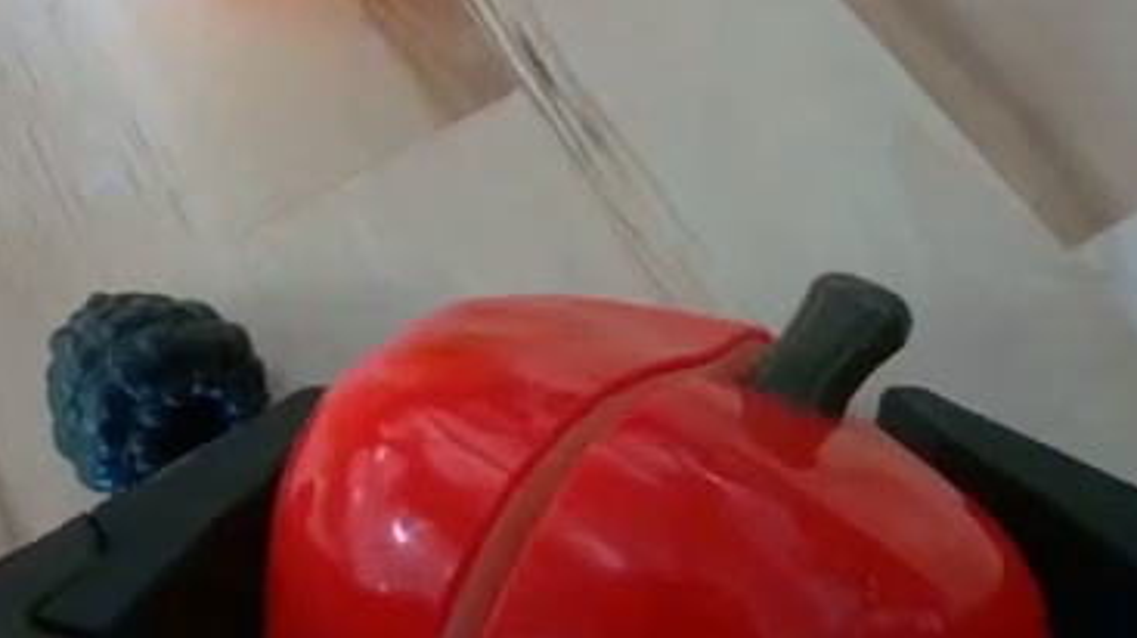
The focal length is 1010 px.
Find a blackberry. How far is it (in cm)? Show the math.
Position in the image: (156, 370)
Opposite edges: (54, 426), (230, 322)
Span in the image = √((230 − 54)² + (426 − 322)²) = 204 px
Physical span ≈ 2.2 cm
Distance = focal length × physical span ÷ span in the image = 1010 × 2.2 ÷ 204 = 10.9 cm
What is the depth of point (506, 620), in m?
0.06
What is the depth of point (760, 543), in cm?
6.0
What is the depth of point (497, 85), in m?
0.14
